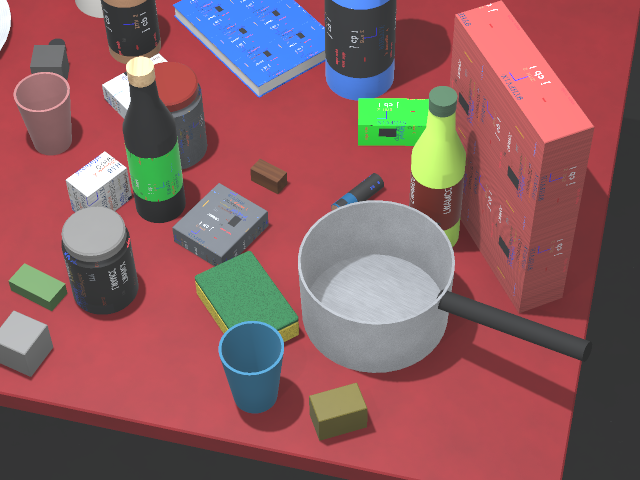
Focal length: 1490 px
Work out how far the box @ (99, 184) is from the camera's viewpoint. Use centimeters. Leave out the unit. 174
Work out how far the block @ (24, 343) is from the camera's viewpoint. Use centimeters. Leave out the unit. 161
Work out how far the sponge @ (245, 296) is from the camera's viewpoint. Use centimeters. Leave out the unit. 166
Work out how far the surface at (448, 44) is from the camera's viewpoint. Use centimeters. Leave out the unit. 196
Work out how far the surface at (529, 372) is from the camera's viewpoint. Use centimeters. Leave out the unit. 163
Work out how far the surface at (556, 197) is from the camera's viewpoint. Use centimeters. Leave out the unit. 154
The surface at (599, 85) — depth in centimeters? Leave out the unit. 191
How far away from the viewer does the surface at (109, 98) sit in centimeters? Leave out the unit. 189
